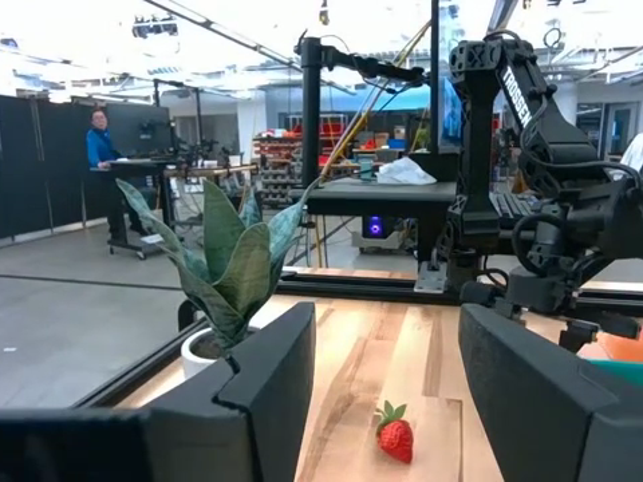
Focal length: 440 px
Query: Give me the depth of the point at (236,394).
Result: 6.3 centimeters
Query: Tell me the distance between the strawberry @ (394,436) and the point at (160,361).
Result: 29.1 centimeters
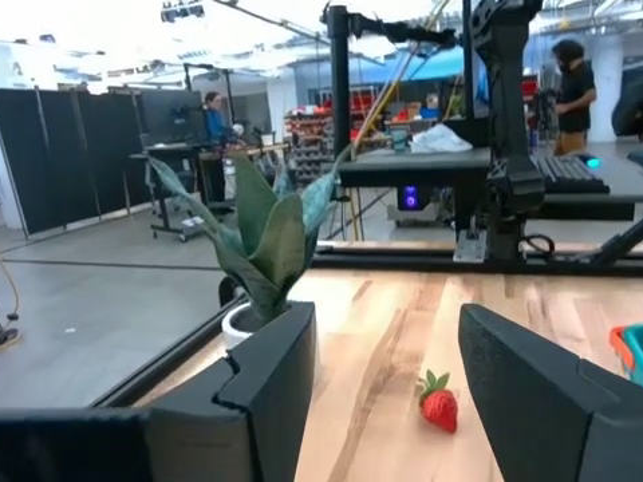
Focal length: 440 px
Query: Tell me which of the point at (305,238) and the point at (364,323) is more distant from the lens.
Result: The point at (364,323)
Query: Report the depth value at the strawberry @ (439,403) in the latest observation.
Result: 38.0 centimeters
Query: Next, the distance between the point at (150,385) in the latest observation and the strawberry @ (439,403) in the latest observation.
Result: 31.9 centimeters
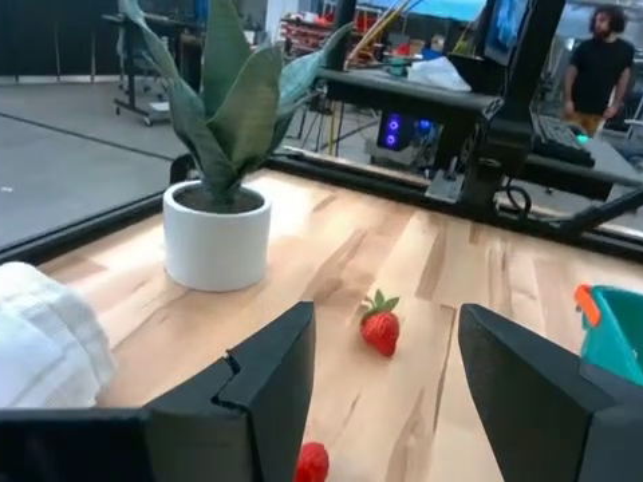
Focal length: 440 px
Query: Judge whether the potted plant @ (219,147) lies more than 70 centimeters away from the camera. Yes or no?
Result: No
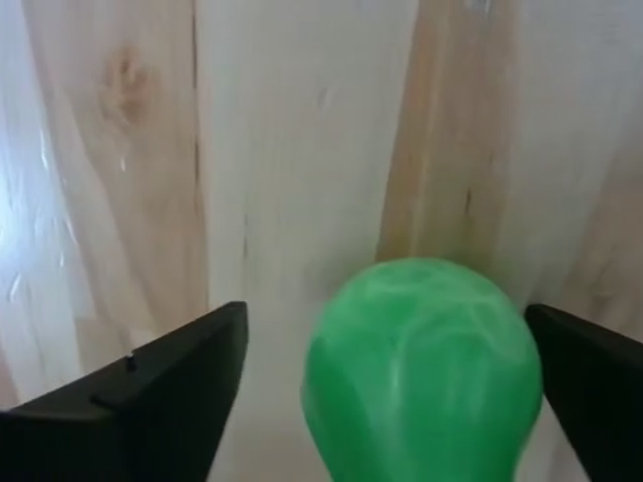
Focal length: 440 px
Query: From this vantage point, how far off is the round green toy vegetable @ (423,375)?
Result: 8.4 centimeters
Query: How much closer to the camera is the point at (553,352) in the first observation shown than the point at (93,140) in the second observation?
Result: 455.6 centimeters
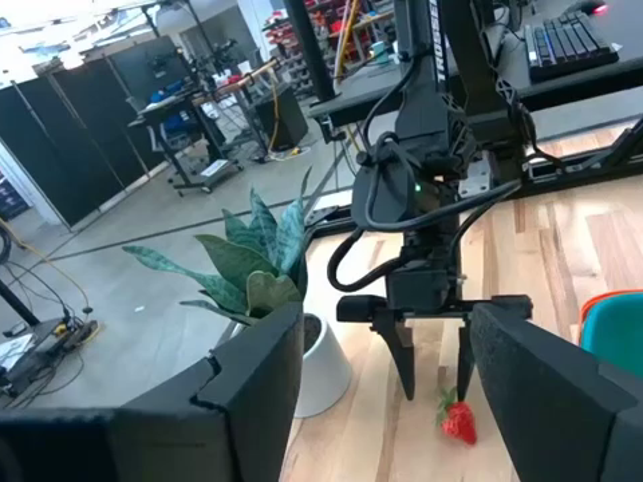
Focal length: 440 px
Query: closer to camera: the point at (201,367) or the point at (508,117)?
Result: The point at (201,367)
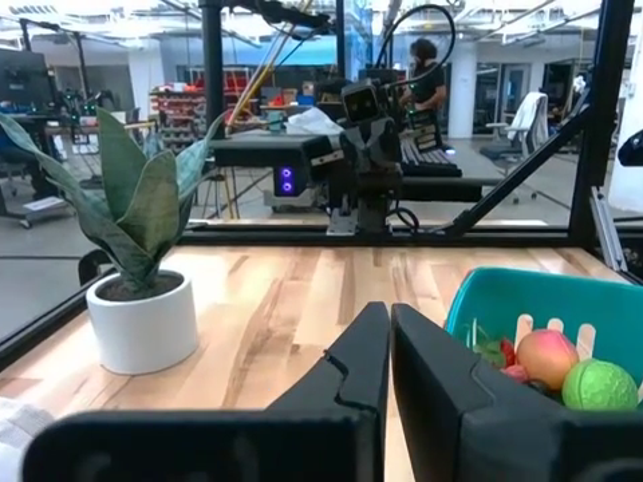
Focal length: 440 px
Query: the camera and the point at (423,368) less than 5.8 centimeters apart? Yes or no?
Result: No
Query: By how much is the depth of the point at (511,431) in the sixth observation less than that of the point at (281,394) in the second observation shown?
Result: 3.0 centimeters
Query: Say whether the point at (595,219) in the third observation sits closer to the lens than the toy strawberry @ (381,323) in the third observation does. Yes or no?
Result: No
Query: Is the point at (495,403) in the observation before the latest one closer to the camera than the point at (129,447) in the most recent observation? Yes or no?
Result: No
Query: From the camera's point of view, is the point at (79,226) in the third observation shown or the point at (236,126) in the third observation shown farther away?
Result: The point at (79,226) in the third observation shown
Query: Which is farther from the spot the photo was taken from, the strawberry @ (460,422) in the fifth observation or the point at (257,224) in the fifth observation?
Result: The point at (257,224) in the fifth observation
